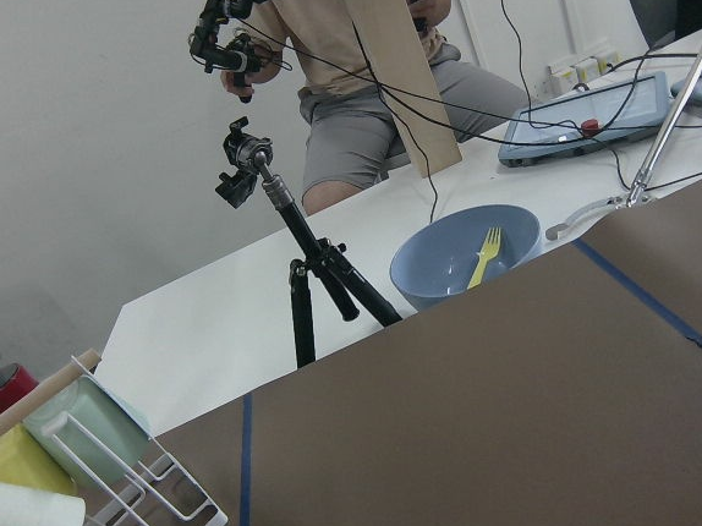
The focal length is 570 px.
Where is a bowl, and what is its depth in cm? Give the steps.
Pixel: (433, 266)
Edge pixels: (393, 281), (536, 217)
Size in pixels = sqrt((536 - 393)^2 + (281 - 217)^2) = 157 px
Physical size: about 19.4 cm
Distance = focal length * physical size / size in pixels = 570 * 19.4 / 157 = 70.4 cm
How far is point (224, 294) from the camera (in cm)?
110.0
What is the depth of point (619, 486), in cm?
37.8
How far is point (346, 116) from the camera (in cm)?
144.1
